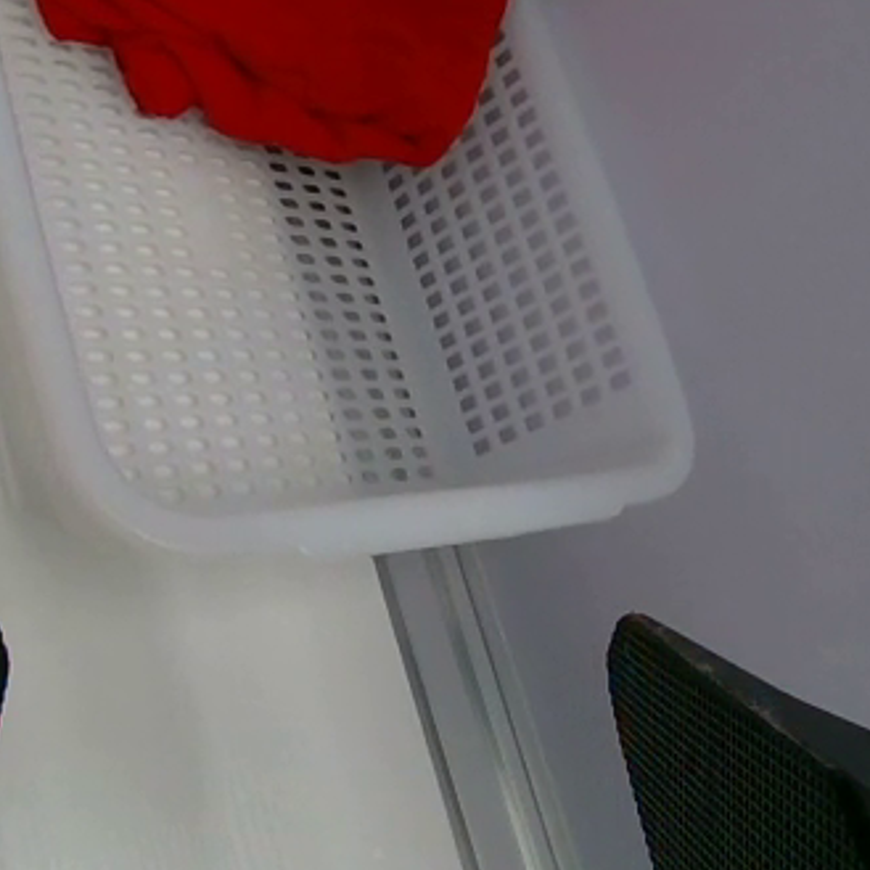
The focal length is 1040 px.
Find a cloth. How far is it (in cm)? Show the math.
Position in the image: (323, 14)
Edge pixels: (46, 22), (498, 22)
Size in the image = 498 - 46 = 452 px
True size ≈ 18.7 cm
Depth = focal length * true size / size in the image = 1040 * 18.7 / 452 = 43.0 cm
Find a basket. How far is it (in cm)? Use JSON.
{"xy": [294, 355], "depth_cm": 43.4}
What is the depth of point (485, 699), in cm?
43.7
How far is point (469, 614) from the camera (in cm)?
44.9
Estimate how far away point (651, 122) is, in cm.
41.1
